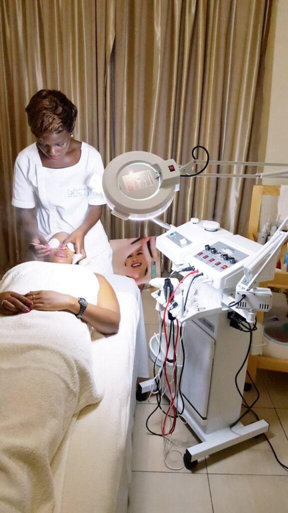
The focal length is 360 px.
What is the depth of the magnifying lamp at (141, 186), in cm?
87.7
